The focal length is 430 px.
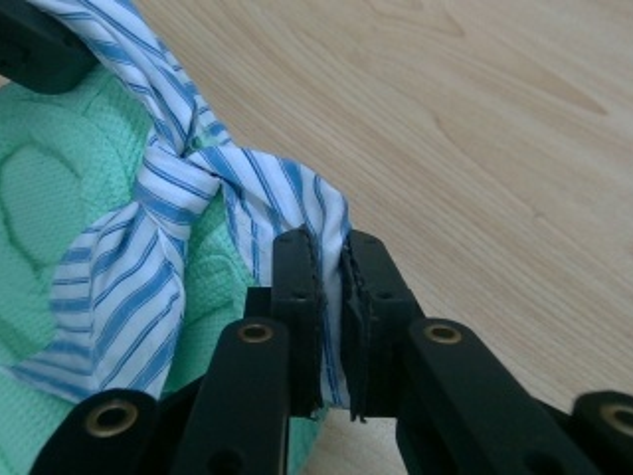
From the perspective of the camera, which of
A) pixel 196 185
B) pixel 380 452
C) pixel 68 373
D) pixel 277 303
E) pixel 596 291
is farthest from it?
pixel 596 291

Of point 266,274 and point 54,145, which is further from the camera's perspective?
point 54,145

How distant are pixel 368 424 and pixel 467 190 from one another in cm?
9.6

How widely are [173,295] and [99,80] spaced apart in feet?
0.21

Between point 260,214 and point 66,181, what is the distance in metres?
0.07

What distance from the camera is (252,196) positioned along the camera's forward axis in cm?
9.2

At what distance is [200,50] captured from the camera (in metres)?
0.20

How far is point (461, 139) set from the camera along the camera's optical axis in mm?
184

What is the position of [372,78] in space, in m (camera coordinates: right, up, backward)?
(0.025, 0.071, -0.195)

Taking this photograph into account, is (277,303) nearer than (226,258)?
Yes

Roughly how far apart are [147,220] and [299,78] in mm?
119

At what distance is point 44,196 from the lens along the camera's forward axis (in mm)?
125

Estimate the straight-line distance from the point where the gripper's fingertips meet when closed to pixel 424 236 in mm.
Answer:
67

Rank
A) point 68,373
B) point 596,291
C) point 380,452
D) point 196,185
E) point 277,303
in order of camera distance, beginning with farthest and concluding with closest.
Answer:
point 596,291 → point 380,452 → point 68,373 → point 196,185 → point 277,303

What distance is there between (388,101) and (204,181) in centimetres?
12.0

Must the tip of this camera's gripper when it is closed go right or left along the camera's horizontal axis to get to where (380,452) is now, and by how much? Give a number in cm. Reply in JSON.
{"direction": "right", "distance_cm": 1.9}

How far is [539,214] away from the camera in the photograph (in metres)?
0.17

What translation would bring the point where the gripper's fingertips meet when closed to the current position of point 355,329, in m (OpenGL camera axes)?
(0.006, -0.010, 0.033)

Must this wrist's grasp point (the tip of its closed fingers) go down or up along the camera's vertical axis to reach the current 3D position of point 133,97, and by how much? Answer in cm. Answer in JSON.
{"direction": "up", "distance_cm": 4.5}

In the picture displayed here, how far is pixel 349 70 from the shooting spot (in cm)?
19.6

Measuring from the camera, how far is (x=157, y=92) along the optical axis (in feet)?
0.36

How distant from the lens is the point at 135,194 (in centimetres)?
10.3

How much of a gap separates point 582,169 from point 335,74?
0.11 m

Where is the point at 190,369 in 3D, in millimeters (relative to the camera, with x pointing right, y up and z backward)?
(-34, -36, -115)

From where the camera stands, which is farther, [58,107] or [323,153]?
[323,153]

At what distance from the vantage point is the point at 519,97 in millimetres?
194

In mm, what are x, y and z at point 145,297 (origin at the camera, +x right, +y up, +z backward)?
(-39, -14, -96)
